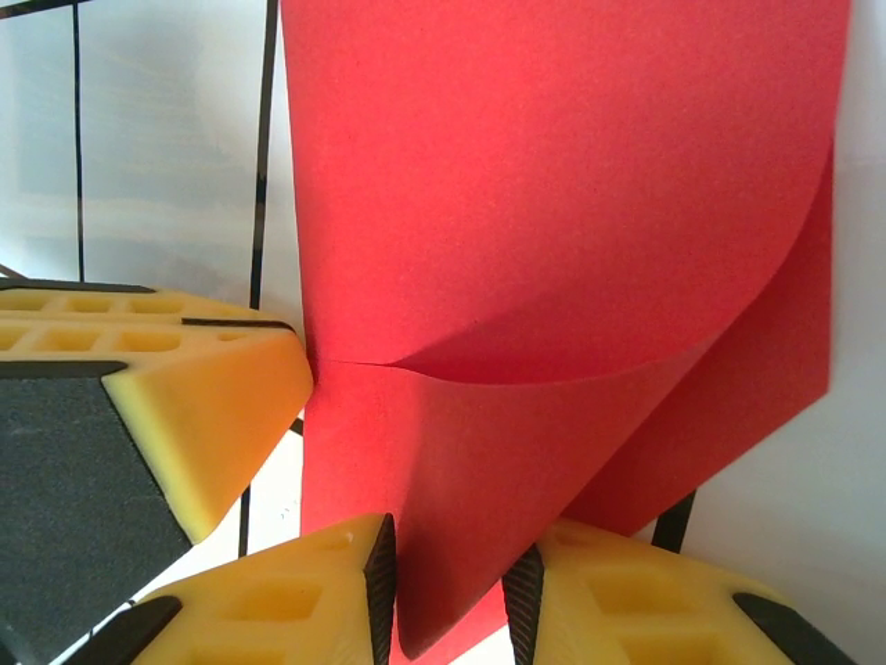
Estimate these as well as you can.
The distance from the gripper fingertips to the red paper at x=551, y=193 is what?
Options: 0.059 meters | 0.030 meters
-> 0.059 meters
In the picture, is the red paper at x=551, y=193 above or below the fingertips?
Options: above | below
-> above
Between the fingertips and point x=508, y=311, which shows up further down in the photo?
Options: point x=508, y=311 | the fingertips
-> the fingertips
